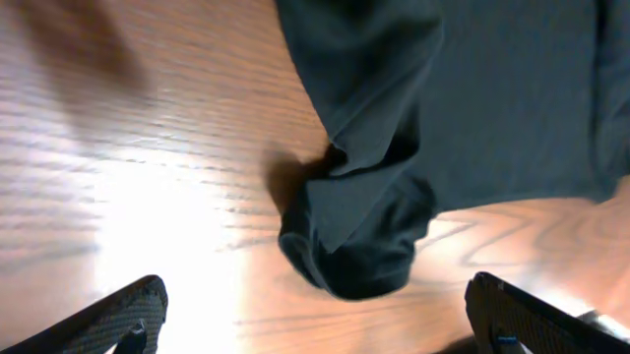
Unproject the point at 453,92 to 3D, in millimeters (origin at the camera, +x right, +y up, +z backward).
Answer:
(94, 58, -218)

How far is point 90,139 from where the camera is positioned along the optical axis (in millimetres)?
130

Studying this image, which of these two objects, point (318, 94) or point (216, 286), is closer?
point (318, 94)

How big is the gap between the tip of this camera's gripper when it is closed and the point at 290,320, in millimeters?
170

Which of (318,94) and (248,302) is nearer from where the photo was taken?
(318,94)

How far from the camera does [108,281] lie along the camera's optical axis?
0.162 m

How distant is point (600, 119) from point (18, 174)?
0.475m

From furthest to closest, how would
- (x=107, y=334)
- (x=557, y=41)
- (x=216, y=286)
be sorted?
(x=557, y=41) > (x=216, y=286) > (x=107, y=334)

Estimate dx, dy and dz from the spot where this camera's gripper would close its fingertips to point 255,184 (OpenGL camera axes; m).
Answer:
(-0.033, 0.030, -0.081)

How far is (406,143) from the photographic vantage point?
0.214 m

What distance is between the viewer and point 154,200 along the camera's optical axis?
0.154 metres

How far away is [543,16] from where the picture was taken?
0.737 feet

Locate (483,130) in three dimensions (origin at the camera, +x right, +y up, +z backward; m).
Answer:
(0.132, 0.037, -0.252)

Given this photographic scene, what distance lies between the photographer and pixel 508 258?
0.396 m

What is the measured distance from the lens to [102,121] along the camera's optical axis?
0.129 m

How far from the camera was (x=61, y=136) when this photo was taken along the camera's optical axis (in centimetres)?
12.5

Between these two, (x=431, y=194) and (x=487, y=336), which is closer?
(x=487, y=336)

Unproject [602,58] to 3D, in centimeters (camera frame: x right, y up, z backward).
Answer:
(25.9, 10.8, -28.6)

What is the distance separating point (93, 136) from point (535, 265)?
0.540m

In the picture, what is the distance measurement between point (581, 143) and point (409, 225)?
0.811 ft

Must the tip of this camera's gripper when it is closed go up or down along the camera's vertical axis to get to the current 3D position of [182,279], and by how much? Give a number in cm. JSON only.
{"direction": "down", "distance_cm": 2.5}

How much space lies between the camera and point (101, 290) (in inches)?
6.38

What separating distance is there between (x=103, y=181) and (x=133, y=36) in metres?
0.063

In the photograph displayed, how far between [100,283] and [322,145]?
136 mm

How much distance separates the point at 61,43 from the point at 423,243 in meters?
0.276

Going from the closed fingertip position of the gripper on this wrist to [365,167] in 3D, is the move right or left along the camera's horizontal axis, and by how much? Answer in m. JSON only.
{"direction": "right", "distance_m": 0.032}

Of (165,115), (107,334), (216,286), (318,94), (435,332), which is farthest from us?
(435,332)
